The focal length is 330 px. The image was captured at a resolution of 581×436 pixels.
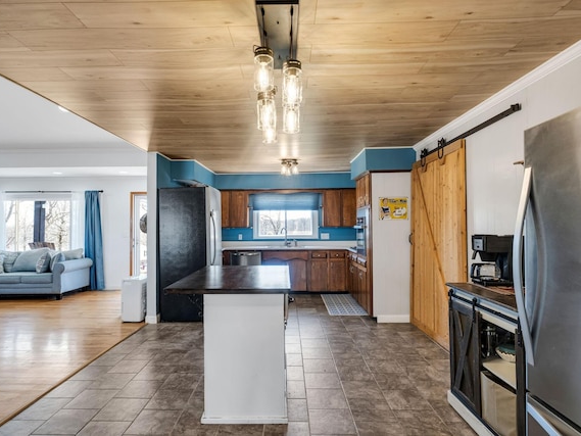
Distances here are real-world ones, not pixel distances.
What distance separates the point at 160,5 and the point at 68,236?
23.8ft

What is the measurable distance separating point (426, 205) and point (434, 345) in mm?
1596

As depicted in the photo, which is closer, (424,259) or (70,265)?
(424,259)

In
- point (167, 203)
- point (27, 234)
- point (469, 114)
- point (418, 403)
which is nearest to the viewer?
point (418, 403)

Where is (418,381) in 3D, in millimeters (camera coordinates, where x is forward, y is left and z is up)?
(2816, -1070, -1373)

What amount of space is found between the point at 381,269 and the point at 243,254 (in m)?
2.71

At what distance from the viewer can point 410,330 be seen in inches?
164

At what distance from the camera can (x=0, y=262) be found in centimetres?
607

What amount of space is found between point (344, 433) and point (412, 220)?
9.78 feet

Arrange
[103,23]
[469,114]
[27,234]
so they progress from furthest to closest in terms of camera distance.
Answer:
[27,234] → [469,114] → [103,23]

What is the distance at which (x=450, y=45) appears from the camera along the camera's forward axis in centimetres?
195

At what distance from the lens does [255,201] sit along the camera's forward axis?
681 centimetres

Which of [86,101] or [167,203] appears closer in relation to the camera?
[86,101]

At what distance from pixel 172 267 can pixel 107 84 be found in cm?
276

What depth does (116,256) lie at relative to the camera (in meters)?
7.07

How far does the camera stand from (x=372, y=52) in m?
2.00

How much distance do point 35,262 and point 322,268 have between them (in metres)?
5.52

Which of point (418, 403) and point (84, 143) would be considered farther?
point (84, 143)

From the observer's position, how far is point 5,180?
7.05 m

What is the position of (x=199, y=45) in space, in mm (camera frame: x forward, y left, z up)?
(1848, 514, 974)

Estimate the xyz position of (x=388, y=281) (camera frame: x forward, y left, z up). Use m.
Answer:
(4.51, -1.32, -0.85)

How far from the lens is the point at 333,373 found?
9.67ft

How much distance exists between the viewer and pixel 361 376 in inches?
114
